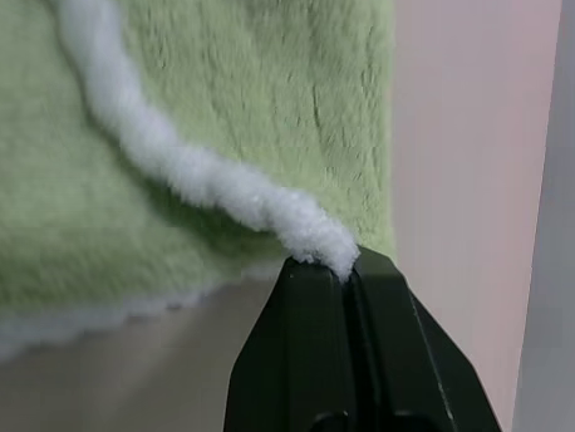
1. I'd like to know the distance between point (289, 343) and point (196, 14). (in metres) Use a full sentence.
The real-world distance between point (289, 343) and point (196, 14) is approximately 0.055 m.
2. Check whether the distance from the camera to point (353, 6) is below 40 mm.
no
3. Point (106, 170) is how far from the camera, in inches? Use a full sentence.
From the viewpoint of this photo, point (106, 170) is 2.7 in away.
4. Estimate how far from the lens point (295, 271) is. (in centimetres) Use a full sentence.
Measured from the camera, point (295, 271) is 7.2 cm away.
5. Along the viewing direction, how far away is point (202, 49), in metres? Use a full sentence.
The range from the camera to point (202, 49) is 0.082 m.
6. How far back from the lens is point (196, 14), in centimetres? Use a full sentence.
From the lens, point (196, 14) is about 8.1 cm away.
